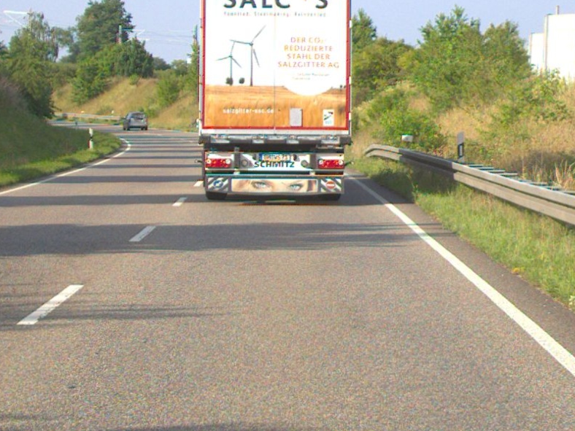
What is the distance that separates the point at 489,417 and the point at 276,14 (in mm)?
28532

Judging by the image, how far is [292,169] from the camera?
47.3m

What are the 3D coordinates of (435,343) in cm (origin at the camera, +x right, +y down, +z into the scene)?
(98, 84, 1647)

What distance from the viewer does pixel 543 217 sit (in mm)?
32245

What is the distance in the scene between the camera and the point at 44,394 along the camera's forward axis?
13.4 meters

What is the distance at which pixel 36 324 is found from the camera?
17.6 m

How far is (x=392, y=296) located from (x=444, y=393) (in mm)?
6925

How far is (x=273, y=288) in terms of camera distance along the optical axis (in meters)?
21.4

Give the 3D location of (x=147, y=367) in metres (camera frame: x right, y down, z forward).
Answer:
(-0.83, 0.89, 14.84)

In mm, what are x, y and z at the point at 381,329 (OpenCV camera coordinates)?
(653, 792, 17375)

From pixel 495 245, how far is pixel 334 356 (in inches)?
521

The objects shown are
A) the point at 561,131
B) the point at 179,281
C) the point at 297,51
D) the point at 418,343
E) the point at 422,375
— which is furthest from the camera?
the point at 561,131

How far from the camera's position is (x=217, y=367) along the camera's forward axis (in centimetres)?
1476

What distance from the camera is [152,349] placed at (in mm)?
16016

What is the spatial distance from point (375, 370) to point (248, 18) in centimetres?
2637

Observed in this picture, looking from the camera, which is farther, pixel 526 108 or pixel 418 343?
pixel 526 108

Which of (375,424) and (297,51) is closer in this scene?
(375,424)

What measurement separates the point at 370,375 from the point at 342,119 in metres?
26.6

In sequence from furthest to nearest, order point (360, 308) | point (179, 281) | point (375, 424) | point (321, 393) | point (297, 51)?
point (297, 51)
point (179, 281)
point (360, 308)
point (321, 393)
point (375, 424)

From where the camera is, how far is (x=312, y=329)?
683 inches

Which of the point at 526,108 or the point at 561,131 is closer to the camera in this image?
the point at 561,131

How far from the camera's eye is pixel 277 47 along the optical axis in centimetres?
4084

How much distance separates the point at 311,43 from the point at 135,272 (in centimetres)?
1802
